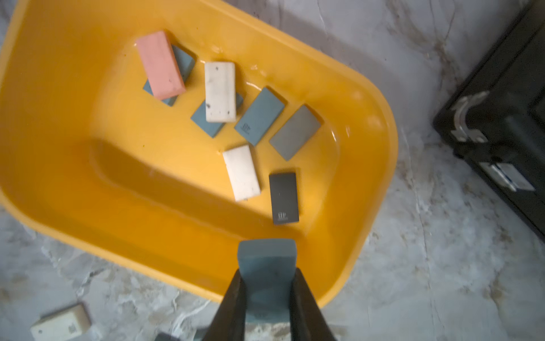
Question: Versus the yellow box at column 114, row 179, is the blue-grey eraser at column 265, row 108 further right or further left in the image?
Answer: right

Question: Is the blue-grey eraser under 40 mm wide?
Answer: yes

Question: In this photo, which way must the blue-grey eraser travel vertically to reach the yellow box at column 114, row 179: up or down?
Answer: down

